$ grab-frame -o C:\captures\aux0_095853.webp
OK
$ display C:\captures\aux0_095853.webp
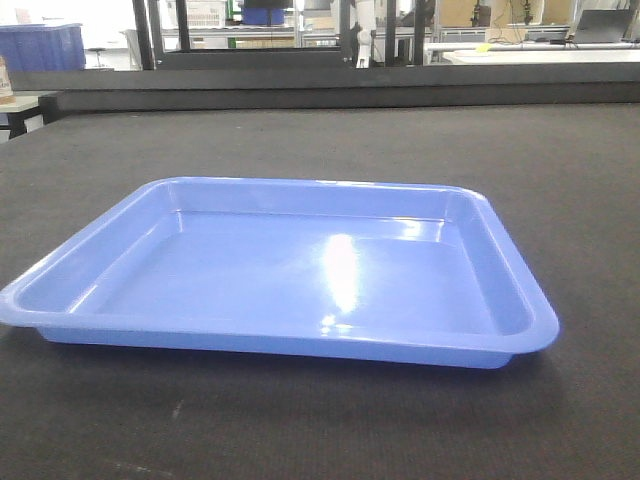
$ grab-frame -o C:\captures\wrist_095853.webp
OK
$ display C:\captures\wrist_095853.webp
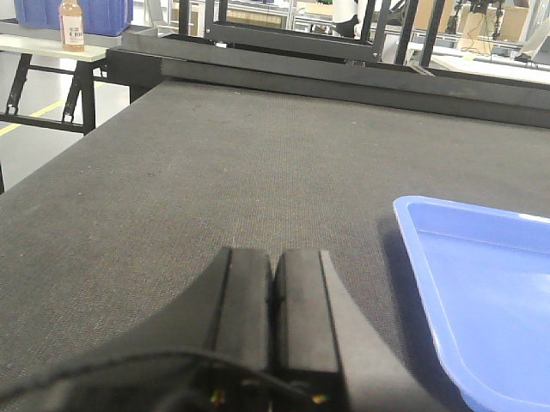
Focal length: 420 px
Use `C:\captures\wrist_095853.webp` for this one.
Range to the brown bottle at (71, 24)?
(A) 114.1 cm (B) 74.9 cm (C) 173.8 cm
A
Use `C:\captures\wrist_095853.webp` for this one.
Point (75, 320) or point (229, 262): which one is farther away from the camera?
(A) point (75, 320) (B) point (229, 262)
A
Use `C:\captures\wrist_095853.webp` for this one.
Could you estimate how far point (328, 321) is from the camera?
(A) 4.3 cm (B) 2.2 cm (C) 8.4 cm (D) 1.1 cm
C
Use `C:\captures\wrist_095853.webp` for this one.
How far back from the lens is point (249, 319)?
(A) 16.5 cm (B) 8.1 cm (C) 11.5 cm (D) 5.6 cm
B
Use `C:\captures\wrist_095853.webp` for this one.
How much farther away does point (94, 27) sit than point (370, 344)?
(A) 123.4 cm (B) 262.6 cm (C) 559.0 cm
A
